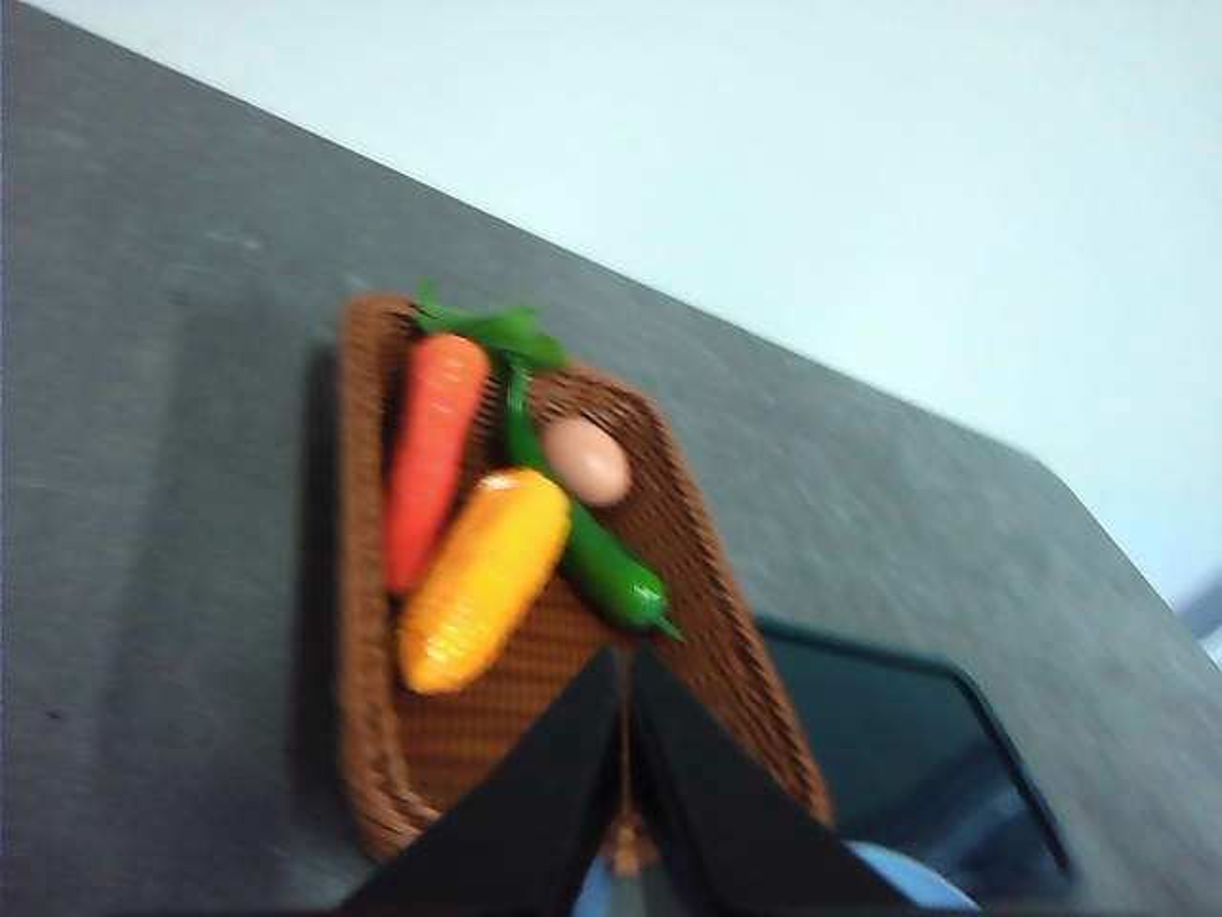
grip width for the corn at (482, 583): 4.7 centimetres
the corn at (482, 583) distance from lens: 34.3 centimetres
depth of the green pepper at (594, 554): 43.0 centimetres
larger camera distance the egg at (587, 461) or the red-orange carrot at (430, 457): the egg
